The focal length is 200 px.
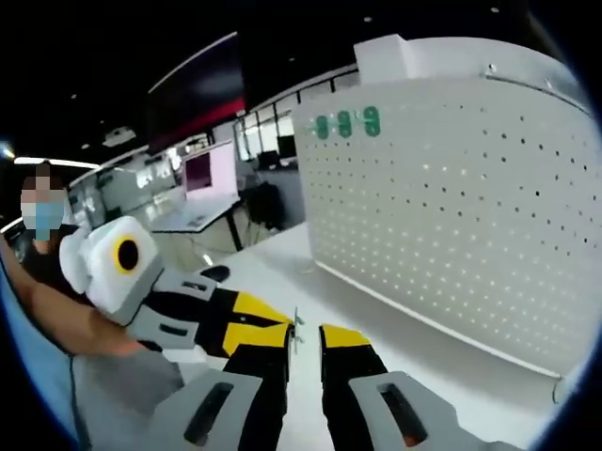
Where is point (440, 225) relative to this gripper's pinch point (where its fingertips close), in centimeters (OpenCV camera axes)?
(16.7, -6.5, 9.1)

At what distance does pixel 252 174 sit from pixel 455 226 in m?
3.233

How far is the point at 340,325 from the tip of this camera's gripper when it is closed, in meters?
0.226

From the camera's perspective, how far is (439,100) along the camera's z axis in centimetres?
15.2

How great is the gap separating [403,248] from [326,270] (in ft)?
0.726

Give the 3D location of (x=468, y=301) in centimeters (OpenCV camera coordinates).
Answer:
(24.0, 10.1, 20.5)

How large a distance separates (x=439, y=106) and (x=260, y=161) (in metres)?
2.993

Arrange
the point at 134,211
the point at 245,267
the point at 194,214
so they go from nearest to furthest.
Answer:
the point at 245,267 < the point at 194,214 < the point at 134,211

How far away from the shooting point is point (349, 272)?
1.340 ft

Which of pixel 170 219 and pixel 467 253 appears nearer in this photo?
pixel 467 253

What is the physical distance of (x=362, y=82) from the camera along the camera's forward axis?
2104 mm

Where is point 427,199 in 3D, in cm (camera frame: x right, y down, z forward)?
(16.0, -4.3, 22.3)

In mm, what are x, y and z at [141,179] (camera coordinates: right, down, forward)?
(-4289, -1383, 3812)

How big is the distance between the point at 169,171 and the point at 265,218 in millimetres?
3557

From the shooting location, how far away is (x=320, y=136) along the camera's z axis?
0.329m

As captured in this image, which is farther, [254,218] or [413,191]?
[254,218]

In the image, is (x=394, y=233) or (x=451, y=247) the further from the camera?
(x=394, y=233)

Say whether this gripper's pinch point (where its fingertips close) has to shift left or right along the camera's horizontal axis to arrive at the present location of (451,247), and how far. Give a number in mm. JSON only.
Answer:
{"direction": "right", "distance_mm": 185}

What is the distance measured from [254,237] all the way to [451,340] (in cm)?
263.7

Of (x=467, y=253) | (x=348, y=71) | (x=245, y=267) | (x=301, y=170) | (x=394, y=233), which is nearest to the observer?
(x=467, y=253)

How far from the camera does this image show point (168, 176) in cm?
417.4

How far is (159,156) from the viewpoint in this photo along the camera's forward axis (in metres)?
3.970

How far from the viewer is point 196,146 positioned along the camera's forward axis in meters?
4.202

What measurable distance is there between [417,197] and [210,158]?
80.5 cm

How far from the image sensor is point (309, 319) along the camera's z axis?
34.1cm

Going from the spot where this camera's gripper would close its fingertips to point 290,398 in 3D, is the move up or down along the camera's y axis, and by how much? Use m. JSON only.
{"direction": "down", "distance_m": 0.175}

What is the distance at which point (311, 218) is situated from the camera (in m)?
0.445
